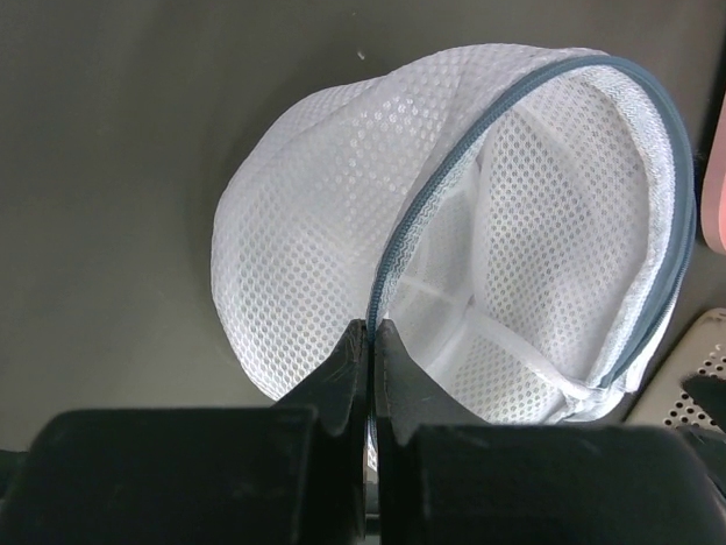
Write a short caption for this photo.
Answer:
A black gripper holds the rim of a white mesh bag over a grey surface.
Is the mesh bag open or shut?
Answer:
Open
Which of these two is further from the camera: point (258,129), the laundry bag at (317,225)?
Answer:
point (258,129)
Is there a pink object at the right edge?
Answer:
Yes, part of a pink object shows at the right edge.
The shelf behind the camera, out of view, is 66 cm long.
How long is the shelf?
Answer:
The shelf is 66 cm long.
